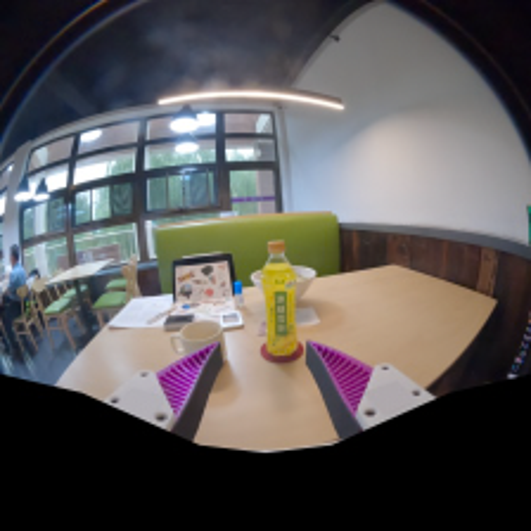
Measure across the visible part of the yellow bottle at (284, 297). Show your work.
True size ≈ 5.3 cm
Opposite edges: (267, 298), (295, 297)
Size in the image = √((295 − 267)² + (298 − 297)²) = 28 px
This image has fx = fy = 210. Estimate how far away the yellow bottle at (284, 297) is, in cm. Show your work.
Depth = focal length × true size ÷ size in the image = 210 × 5.3 ÷ 28 = 39.8 cm
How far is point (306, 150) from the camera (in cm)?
233.1
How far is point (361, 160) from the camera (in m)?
1.47
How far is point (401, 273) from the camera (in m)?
0.91
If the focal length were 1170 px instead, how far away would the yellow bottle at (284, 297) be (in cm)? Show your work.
Depth = focal length × true size ÷ size in the image = 1170 × 5.3 ÷ 28 = 221.5 cm
